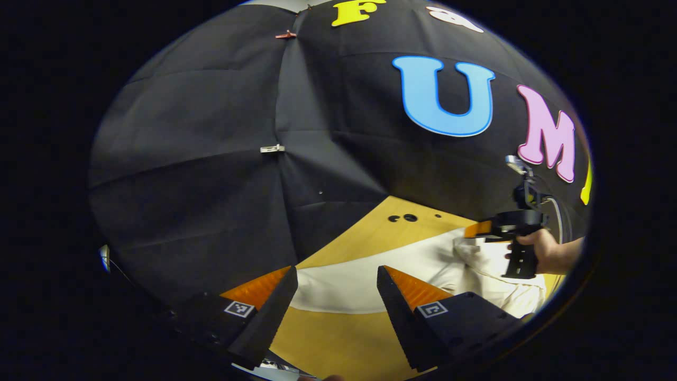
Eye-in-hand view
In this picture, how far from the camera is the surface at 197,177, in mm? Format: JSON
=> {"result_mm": 394}
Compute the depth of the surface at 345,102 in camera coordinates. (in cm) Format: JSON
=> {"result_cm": 56.8}
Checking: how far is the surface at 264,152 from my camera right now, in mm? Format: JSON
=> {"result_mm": 566}
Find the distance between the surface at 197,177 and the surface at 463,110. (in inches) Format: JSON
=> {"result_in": 33.2}
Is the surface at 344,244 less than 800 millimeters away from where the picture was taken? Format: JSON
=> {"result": true}
